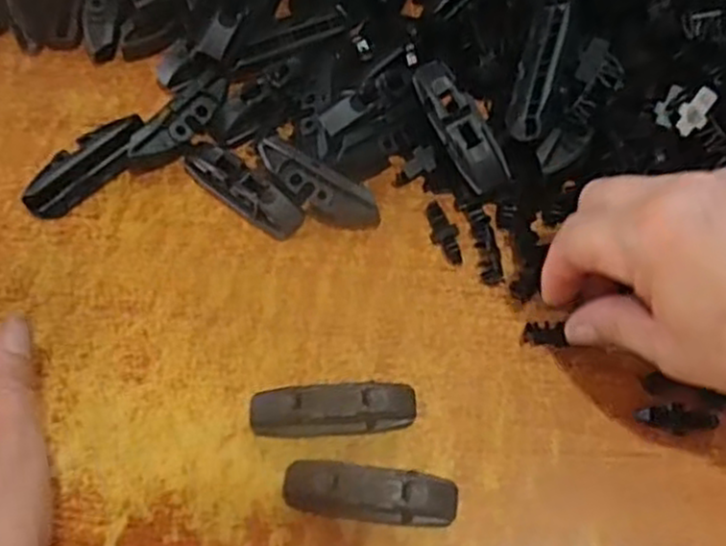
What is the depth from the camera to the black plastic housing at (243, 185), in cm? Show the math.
Edge pixels: (191, 150), (297, 230)
Actual size across the line of sight ~ 6.8 cm
Size in the image = sqrt((297 - 191)**2 + (230 - 150)**2) = 133 px
Focal length ~ 760 px
Depth = focal length * actual size / size in the image = 760 * 6.8 / 133 = 38.9 cm
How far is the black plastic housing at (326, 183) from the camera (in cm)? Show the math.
Edge pixels: (256, 149), (380, 218)
Actual size across the line of sight ~ 7.2 cm
Size in the image = sqrt((380 - 256)**2 + (218 - 149)**2) = 142 px
Depth = focal length * actual size / size in the image = 760 * 7.2 / 142 = 38.5 cm
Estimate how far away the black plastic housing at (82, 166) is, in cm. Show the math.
Edge pixels: (26, 208), (142, 121)
Actual size across the line of sight ~ 7.5 cm
Size in the image = sqrt((142 - 26)**2 + (208 - 121)**2) = 145 px
Depth = focal length * actual size / size in the image = 760 * 7.5 / 145 = 39.3 cm
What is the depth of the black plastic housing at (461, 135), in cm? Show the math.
Edge pixels: (425, 63), (495, 189)
Actual size across the line of sight ~ 7.1 cm
Size in the image = sqrt((495 - 425)**2 + (189 - 63)**2) = 144 px
Depth = focal length * actual size / size in the image = 760 * 7.1 / 144 = 37.5 cm
